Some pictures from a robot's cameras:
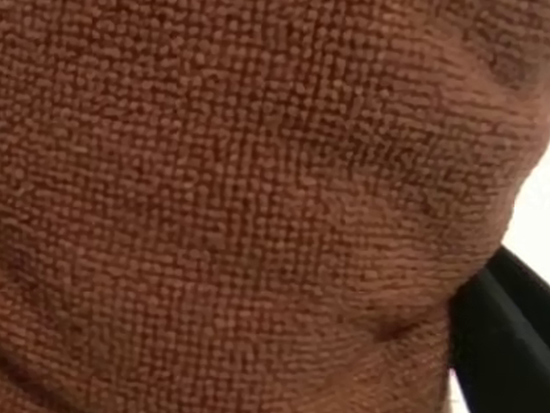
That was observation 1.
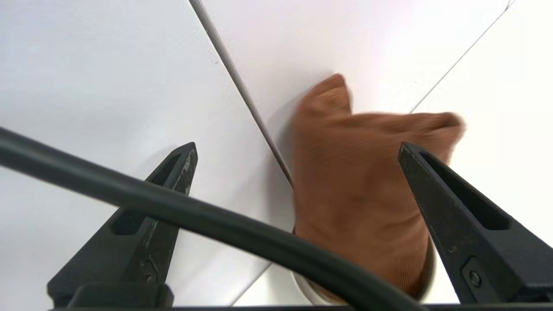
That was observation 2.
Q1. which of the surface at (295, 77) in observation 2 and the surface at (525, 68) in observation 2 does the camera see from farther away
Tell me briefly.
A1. The farther one is the surface at (525, 68) in observation 2.

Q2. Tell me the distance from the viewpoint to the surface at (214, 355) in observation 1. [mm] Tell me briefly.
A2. I'd estimate 100 mm.

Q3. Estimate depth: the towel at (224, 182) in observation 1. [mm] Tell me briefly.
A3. Looks like 95 mm.

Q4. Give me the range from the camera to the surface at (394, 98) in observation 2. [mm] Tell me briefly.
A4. 285 mm.

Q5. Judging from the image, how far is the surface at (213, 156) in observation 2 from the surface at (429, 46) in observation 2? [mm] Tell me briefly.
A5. I'd say 252 mm.

